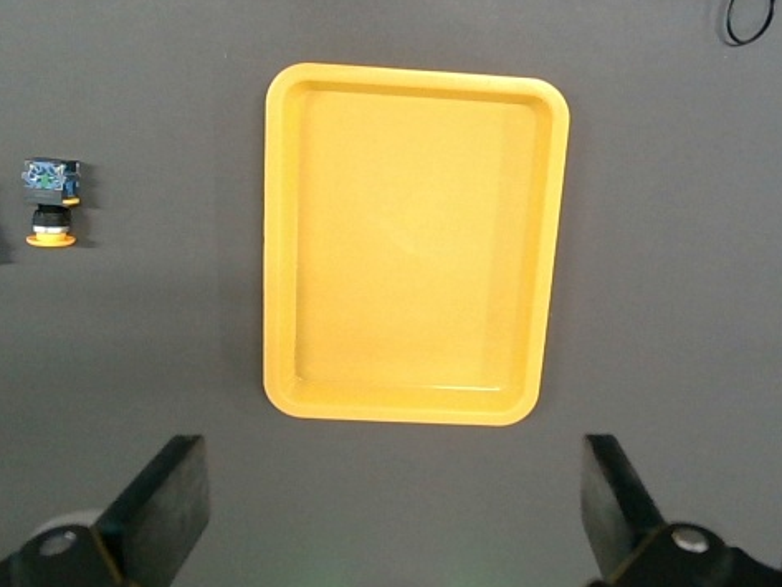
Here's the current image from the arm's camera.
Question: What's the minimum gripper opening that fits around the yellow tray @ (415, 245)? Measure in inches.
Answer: 10.5 inches

